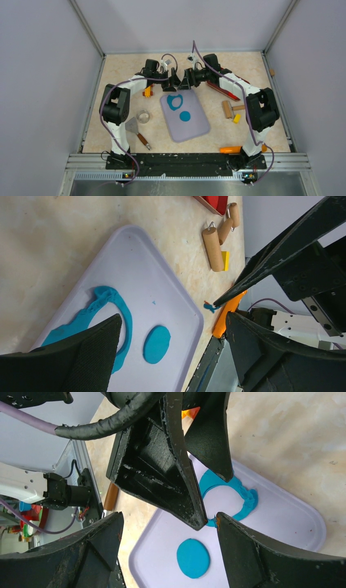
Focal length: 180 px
[request] As seen in the photo, which lies farther from the camera: the dough @ [244, 500] or the wrapper @ [193, 558]?
[reply] the wrapper
[request] Distance to pixel [50, 445] exceeds distance to pixel [258, 516] by how much, in centimetres?
[reply] around 44.8 centimeters
[request] camera to pixel [64, 418] distance pls
(Unit: centimetres)
[reply] around 62.8 centimeters
[request] Could you check if pixel [139, 497] is closer to the camera than 33 centimeters? Yes or no?
[reply] yes
[request] Say whether pixel [303, 469] sits closer to the lens than pixel [43, 455] does. Yes or no?
[reply] yes
[request] How far away from the viewer does pixel [323, 410] sit, in centimetres?
[reply] around 21.1 centimeters
[request] From the wrapper @ [193, 558], how far is pixel [64, 418], in centimetres?
[reply] around 65.7 centimeters
[request] Straight-line distance, pixel [303, 469] to the dough @ [244, 500], in centimetres?
[reply] around 7.9 centimeters
